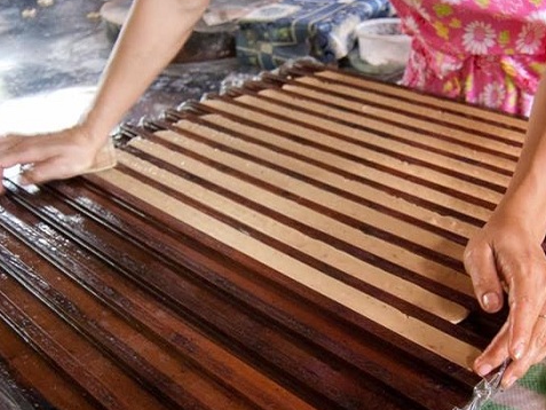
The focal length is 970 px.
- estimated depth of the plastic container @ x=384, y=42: 83.6 inches
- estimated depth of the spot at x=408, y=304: 42.6 inches
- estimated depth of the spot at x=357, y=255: 45.6 inches
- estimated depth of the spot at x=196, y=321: 42.1 inches
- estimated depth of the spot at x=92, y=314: 42.6 inches
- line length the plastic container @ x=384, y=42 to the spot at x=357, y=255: 42.4 inches
